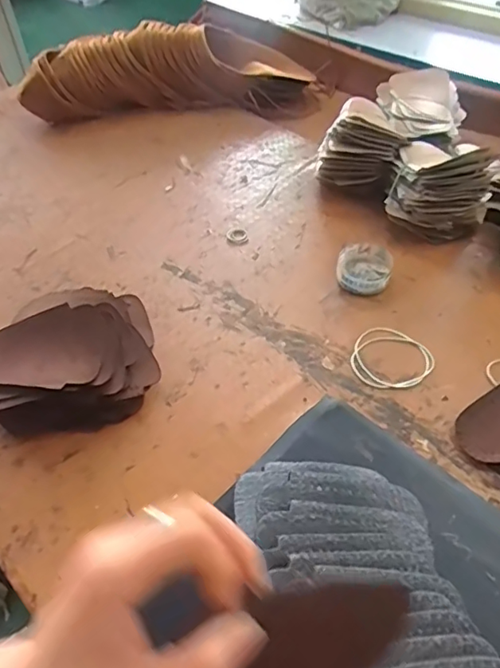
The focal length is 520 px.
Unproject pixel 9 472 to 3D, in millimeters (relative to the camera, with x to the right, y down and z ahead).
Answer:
(-221, 127, 479)

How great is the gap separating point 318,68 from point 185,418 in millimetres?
803

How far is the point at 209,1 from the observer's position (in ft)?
3.818

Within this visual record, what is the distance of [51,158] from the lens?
853 millimetres

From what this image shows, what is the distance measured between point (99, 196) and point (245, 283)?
28.1 centimetres

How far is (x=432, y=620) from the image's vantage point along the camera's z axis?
1.078 ft

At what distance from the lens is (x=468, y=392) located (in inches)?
20.51

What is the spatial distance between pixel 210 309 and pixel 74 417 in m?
0.199

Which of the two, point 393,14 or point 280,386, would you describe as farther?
point 393,14

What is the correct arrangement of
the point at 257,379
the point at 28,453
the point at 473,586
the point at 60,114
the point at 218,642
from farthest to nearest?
the point at 60,114 → the point at 257,379 → the point at 28,453 → the point at 473,586 → the point at 218,642

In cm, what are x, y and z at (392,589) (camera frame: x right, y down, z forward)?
(7.6, 13.5, 27.6)

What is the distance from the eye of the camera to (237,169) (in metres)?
0.805

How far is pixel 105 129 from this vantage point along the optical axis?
91.0 cm

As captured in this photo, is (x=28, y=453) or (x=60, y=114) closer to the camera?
(x=28, y=453)

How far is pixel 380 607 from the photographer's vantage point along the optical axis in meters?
0.279

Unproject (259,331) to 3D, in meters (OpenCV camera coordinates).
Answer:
(0.010, -0.003, 0.584)

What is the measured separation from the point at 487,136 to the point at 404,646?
79.1 cm

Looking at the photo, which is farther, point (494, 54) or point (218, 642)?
point (494, 54)

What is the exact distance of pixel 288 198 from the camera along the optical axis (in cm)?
75.4

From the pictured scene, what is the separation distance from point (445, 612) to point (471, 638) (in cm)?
1.9

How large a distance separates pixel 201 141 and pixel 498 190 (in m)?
0.466

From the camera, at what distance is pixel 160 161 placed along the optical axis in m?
0.821

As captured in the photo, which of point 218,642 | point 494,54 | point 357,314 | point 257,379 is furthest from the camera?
point 494,54
